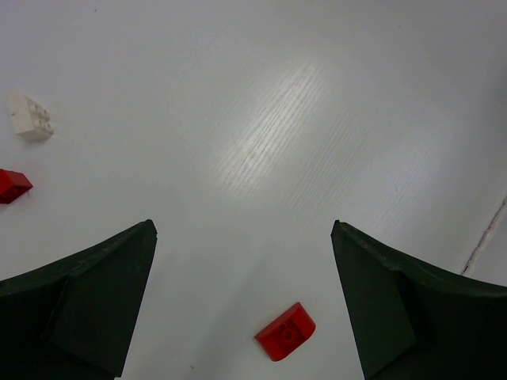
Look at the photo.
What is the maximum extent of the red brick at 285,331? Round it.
around 0.06 metres
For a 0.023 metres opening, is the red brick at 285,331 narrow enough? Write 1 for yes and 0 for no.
0
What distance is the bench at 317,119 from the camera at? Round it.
around 0.37 metres
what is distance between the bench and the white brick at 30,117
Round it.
around 0.31 metres
